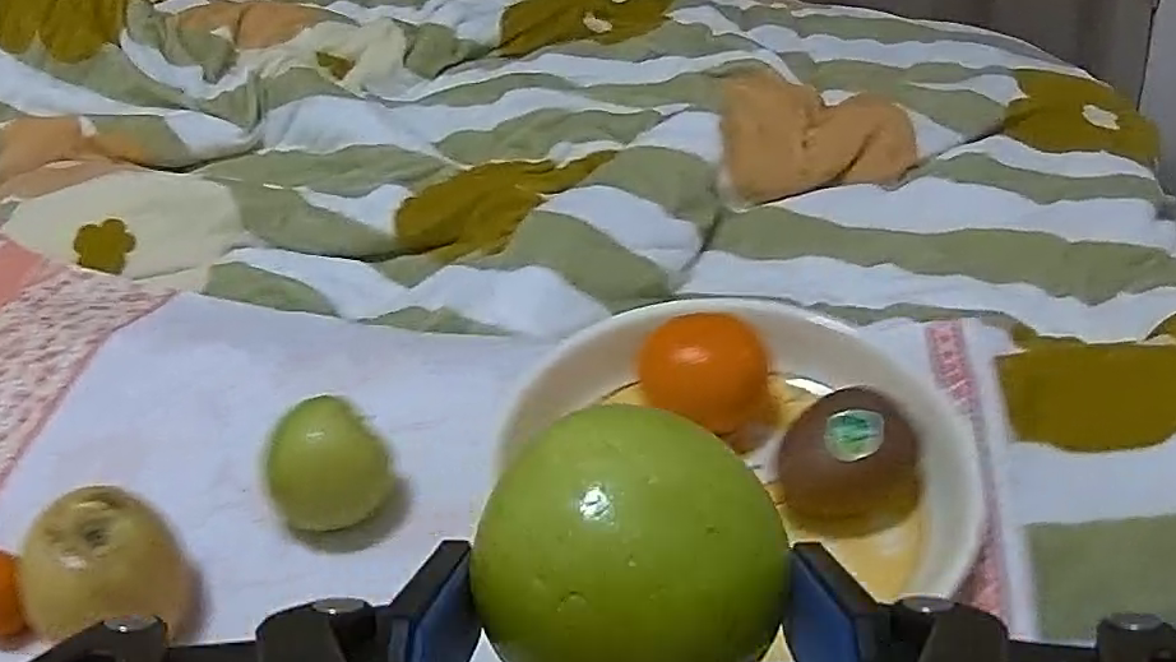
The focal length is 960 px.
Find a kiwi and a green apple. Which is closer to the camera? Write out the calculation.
Kiwi: pixel (850, 452), depth: about 36.1 cm
Green apple: pixel (629, 555), depth: about 11.9 cm
Depths: 11.9 < 36.1
Closer: green apple
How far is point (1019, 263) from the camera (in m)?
0.82
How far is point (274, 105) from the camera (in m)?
1.03
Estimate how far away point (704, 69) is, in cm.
109.3
